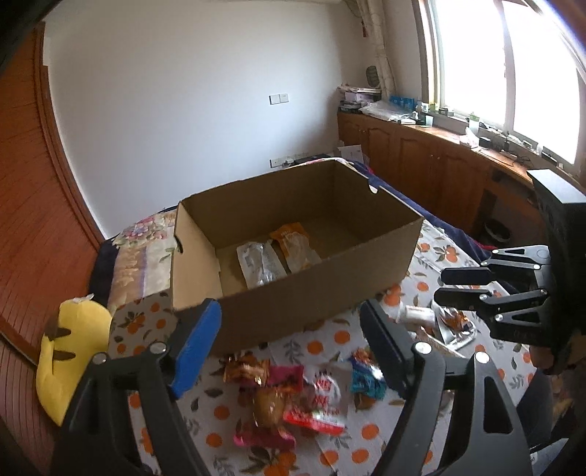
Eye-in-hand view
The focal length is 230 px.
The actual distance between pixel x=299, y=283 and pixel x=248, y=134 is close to 185.9 centimeters.
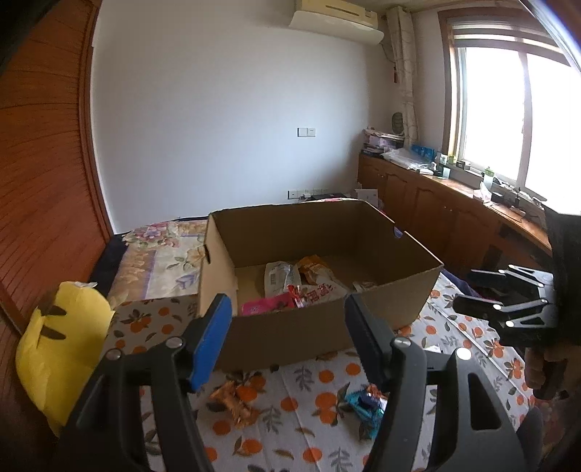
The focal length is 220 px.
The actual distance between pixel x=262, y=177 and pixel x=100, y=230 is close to 144.0 centimeters.
